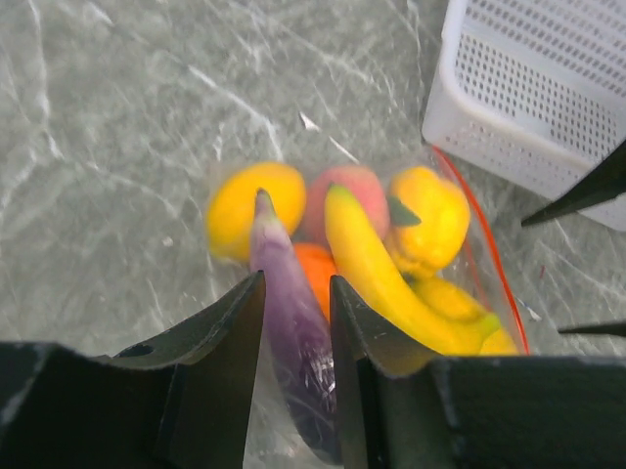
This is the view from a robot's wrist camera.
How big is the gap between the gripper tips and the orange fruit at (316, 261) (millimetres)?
117
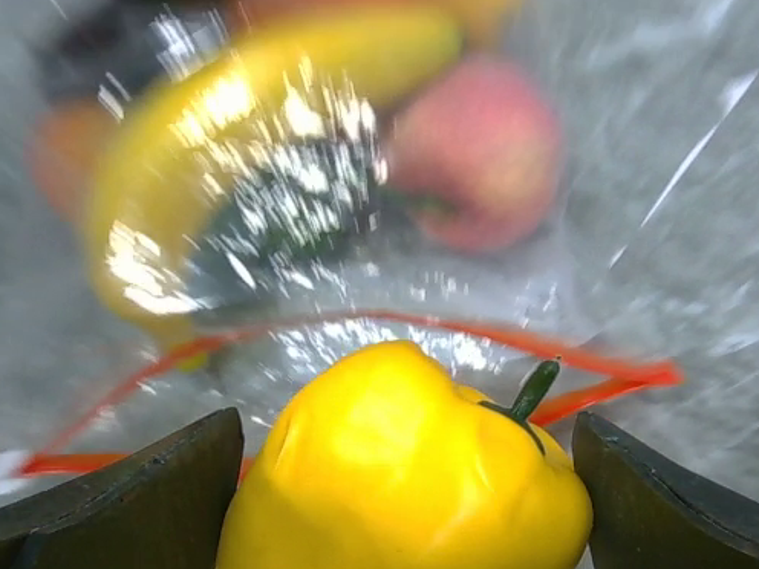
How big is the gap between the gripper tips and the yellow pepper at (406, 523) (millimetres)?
46
